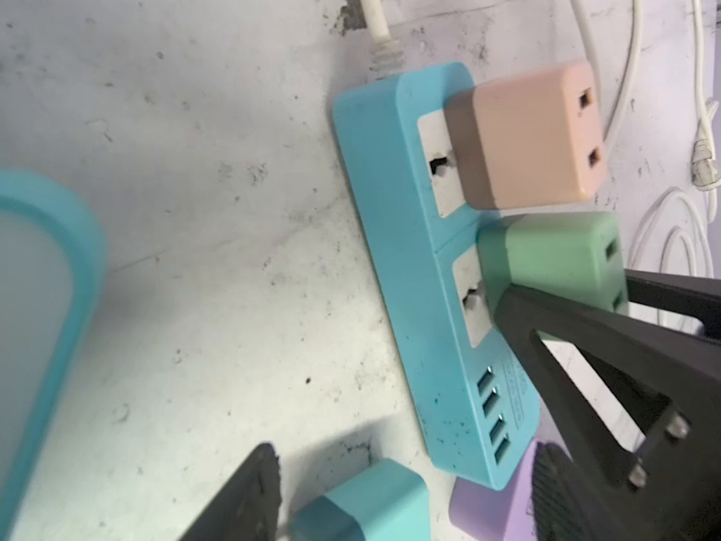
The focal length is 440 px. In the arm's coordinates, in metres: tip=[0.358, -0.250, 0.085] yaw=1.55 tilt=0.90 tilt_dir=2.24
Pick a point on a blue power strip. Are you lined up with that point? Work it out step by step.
Blue power strip: at (395, 256)
Where the gripper would land, going straight down: (261, 397)
Offset right in the image ~ 0.041 m
Offset up in the image ~ 0.043 m
Image right, in the arm's axes = (cos(yaw), sin(yaw)) = (cos(1.55), sin(1.55)) = (0.021, 1.000)
Image up, in the arm's axes = (-sin(yaw), cos(yaw)) = (-1.000, 0.021)
Move = offset right * image right + offset up * image up = 0.041 * (0.021, 1.000) + 0.043 * (-1.000, 0.021) = (-0.042, 0.042) m
Goal = tip + move = (0.358, -0.250) + (-0.042, 0.042) = (0.316, -0.208) m
Distance to move = sqrt((-0.042)**2 + 0.042**2) = 0.059 m
Lined up (within 0.02 m)? 0.059 >= 0.02, so no
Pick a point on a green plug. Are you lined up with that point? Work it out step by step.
Green plug: at (551, 256)
Where the gripper would land, going straight down: (261, 397)
Offset right in the image ~ 0.071 m
Offset up in the image ~ 0.042 m
Image right, in the arm's axes = (cos(yaw), sin(yaw)) = (cos(1.55), sin(1.55)) = (0.021, 1.000)
Image up, in the arm's axes = (-sin(yaw), cos(yaw)) = (-1.000, 0.021)
Move = offset right * image right + offset up * image up = 0.071 * (0.021, 1.000) + 0.042 * (-1.000, 0.021) = (-0.041, 0.072) m
Goal = tip + move = (0.358, -0.250) + (-0.041, 0.072) = (0.317, -0.178) m
Distance to move = sqrt((-0.041)**2 + 0.072**2) = 0.083 m
Lined up (within 0.02 m)? 0.083 >= 0.02, so no
